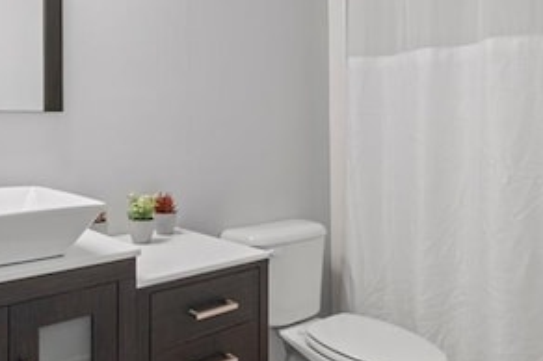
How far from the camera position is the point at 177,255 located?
5.09 ft

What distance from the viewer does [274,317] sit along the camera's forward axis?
222 cm

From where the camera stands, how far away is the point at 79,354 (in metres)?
1.23

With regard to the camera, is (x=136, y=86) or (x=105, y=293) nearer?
(x=105, y=293)

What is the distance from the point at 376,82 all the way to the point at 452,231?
688 millimetres

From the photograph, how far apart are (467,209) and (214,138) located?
1.00 metres

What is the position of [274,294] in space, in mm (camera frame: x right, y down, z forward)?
(-6, 440, 2200)

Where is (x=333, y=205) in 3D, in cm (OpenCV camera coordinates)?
(28, 11, 271)

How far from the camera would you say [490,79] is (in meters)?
2.07

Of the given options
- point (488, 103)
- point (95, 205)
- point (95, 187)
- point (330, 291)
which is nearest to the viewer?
point (95, 205)

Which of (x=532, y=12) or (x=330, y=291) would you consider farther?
(x=330, y=291)

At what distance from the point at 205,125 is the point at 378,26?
92 cm

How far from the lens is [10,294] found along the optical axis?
1.07 metres

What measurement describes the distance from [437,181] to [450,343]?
63cm

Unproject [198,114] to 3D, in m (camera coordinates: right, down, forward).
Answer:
(-0.29, -0.26, 2.05)

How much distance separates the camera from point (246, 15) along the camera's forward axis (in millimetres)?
2216

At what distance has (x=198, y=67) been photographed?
6.68ft

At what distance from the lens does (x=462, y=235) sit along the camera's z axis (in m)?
2.26

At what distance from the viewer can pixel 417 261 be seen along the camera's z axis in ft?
7.74

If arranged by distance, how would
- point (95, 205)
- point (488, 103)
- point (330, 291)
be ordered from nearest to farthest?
point (95, 205)
point (488, 103)
point (330, 291)

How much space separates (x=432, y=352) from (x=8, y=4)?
1.75 m

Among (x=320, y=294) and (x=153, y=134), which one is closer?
(x=153, y=134)

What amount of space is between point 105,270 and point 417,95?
155 centimetres
